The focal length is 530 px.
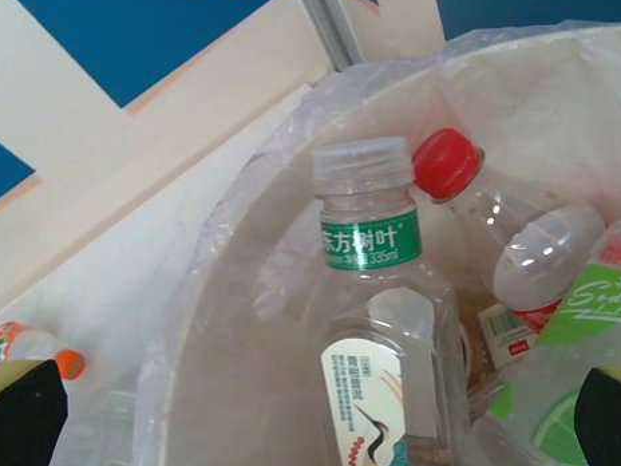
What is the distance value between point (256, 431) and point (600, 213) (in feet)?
0.637

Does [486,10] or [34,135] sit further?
[34,135]

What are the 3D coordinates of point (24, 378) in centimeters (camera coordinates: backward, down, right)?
(-8.5, 2.3, -4.6)

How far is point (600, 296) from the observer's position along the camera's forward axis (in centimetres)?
19.8

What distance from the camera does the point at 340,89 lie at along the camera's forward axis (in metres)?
0.222

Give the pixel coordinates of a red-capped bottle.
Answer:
(475, 193)

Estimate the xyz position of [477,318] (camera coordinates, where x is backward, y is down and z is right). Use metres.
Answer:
(-0.316, 0.050, 0.099)

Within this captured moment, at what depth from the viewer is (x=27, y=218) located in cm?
64.6

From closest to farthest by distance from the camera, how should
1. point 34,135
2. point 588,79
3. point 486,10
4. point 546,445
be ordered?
point 546,445, point 588,79, point 486,10, point 34,135

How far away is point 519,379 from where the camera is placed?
20.5 cm

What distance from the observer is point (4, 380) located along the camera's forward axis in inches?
3.24

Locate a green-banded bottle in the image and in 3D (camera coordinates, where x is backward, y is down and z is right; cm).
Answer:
(371, 281), at (-20.3, 1.8, 2.3)

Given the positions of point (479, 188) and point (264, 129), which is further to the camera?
point (264, 129)

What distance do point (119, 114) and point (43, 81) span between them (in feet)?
0.299

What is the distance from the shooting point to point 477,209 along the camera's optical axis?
0.770 ft

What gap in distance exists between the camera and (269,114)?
700 millimetres

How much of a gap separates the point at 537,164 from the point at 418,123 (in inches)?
2.57

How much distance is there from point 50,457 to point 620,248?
7.96 inches

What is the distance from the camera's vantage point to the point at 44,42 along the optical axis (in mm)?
524
